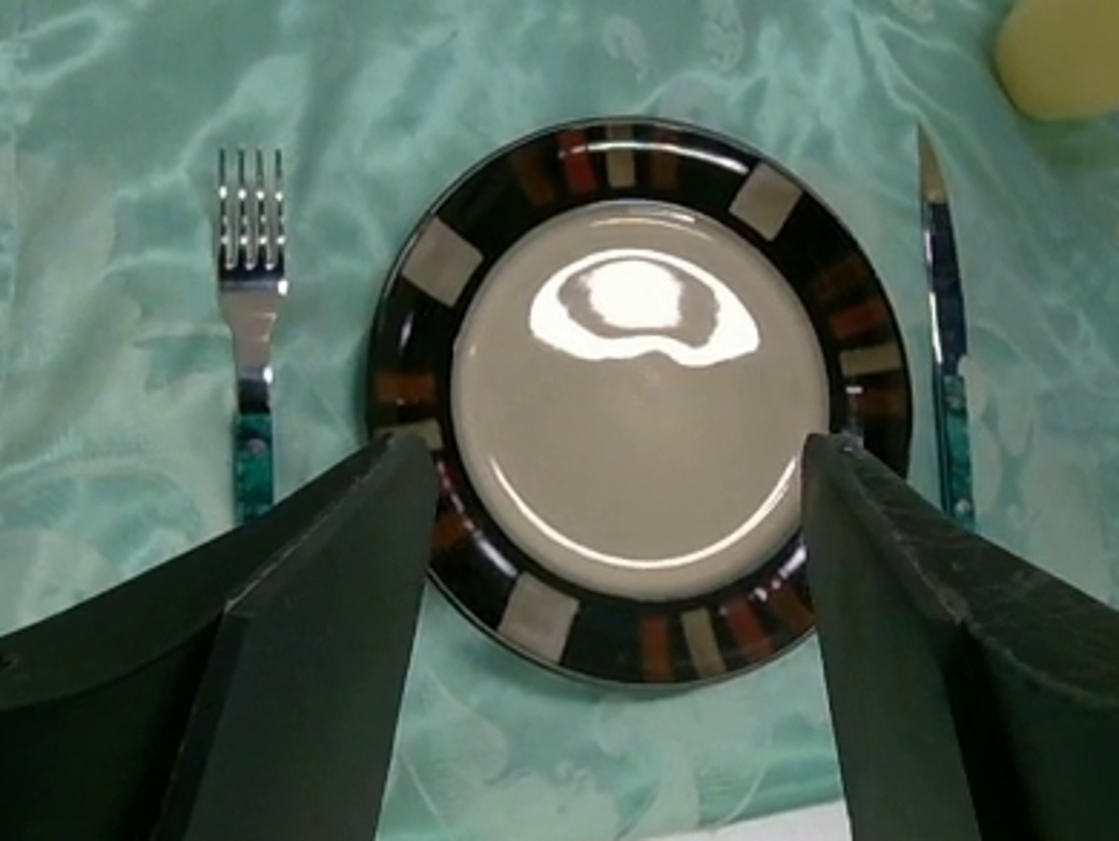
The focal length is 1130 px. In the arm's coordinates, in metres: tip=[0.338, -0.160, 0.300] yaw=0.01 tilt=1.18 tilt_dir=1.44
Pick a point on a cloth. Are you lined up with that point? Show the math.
Cloth: pixel (119, 27)
Going straight down, the gripper lands at: (383, 567)
Gap right in the picture ≈ -0.110 m
Gap up in the picture ≈ 0.195 m
Picture right, in the arm's axes = (cos(yaw), sin(yaw)) = (cos(0.01), sin(0.01)) = (1.000, 0.010)
Picture up, in the arm's axes = (-sin(yaw), cos(yaw)) = (-0.010, 1.000)
Move = gap right × picture right + gap up × picture up = -0.110 × (1.000, 0.010) + 0.195 × (-0.010, 1.000) = (-0.112, 0.194) m
New position = tip + move = (0.338, -0.160) + (-0.112, 0.194) = (0.226, 0.034) m
Length of the move = √((-0.112)² + 0.194²) = 0.224 m
Lined up (within 0.02 m)? 0.224 ≥ 0.02, so no
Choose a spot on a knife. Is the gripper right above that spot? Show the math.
Knife: pixel (936, 202)
Going straight down, the gripper lands at: (383, 567)
Gap right in the picture ≈ 0.240 m
Gap up in the picture ≈ 0.169 m
Picture right, in the arm's axes = (cos(yaw), sin(yaw)) = (cos(0.01), sin(0.01)) = (1.000, 0.010)
Picture up, in the arm's axes = (-sin(yaw), cos(yaw)) = (-0.010, 1.000)
Move = gap right × picture right + gap up × picture up = 0.240 × (1.000, 0.010) + 0.169 × (-0.010, 1.000) = (0.238, 0.171) m
New position = tip + move = (0.338, -0.160) + (0.238, 0.171) = (0.576, 0.011) m
Length of the move = √(0.238² + 0.171²) = 0.293 m
Lined up (within 0.02 m)? 0.293 ≥ 0.02, so no
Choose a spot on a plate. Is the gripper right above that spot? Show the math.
Plate: pixel (624, 322)
Going straight down, the gripper lands at: (383, 567)
Gap right in the picture ≈ 0.089 m
Gap up in the picture ≈ 0.098 m
Picture right, in the arm's axes = (cos(yaw), sin(yaw)) = (cos(0.01), sin(0.01)) = (1.000, 0.010)
Picture up, in the arm's axes = (-sin(yaw), cos(yaw)) = (-0.010, 1.000)
Move = gap right × picture right + gap up × picture up = 0.089 × (1.000, 0.010) + 0.098 × (-0.010, 1.000) = (0.088, 0.099) m
New position = tip + move = (0.338, -0.160) + (0.088, 0.099) = (0.426, -0.061) m
Length of the move = √(0.088² + 0.099²) = 0.132 m
Lined up (within 0.02 m)? 0.132 ≥ 0.02, so no
